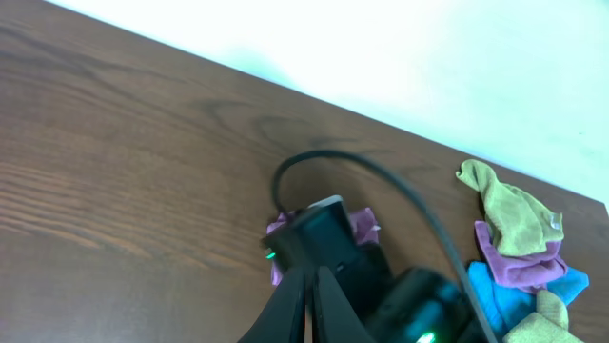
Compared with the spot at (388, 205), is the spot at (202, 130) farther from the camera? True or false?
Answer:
False
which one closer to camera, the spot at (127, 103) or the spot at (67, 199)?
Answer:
The spot at (67, 199)
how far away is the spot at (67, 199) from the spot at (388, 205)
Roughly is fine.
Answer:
About 50 cm
